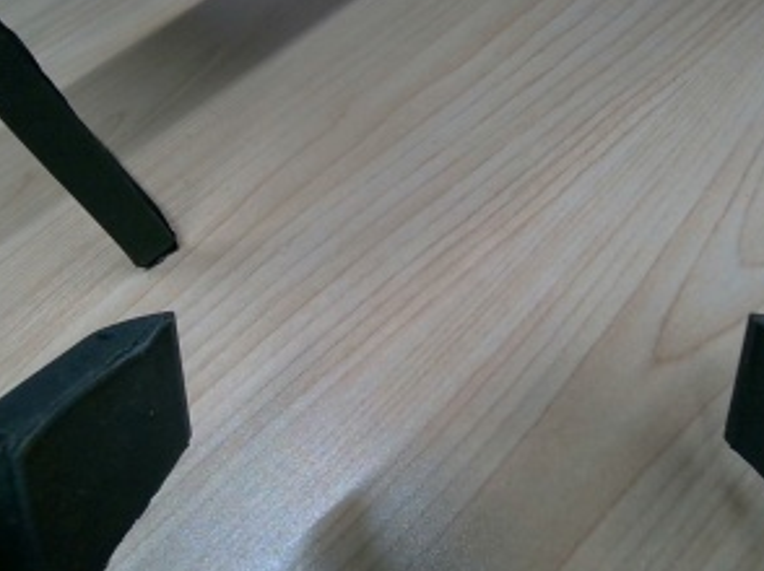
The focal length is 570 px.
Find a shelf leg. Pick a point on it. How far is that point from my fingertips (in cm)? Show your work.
Where the fingertips would meet: pixel (445, 339), depth ≈ 11.4 cm
Shelf leg: pixel (55, 146), depth ≈ 16.3 cm
Forward = object depth - fingertip depth = 16.3 - 11.4 = 4.9 cm
Right of the fingertips ≈ -10.9 cm
Down from the fingertips ≈ -5.3 cm
Total distance = sqrt(forward^2 + right^2 + down^2) = sqrt(4.9^2 + (-10.9)^2 + (-5.3)^2) = 13.1 cm
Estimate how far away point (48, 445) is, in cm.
6.2
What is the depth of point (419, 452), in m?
0.143
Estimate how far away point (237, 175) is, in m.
0.222
